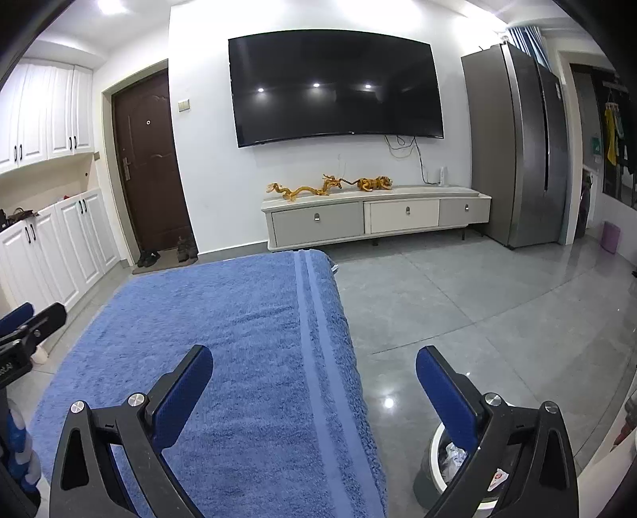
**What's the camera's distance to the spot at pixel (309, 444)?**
~0.195 meters

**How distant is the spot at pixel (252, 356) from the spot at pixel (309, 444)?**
~0.147 meters

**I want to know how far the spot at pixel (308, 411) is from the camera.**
~0.230 meters

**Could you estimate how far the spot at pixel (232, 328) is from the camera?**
~0.364 meters

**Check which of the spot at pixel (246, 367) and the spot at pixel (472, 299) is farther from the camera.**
the spot at pixel (472, 299)

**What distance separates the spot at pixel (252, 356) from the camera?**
~0.308 meters

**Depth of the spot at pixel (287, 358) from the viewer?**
~0.302 meters

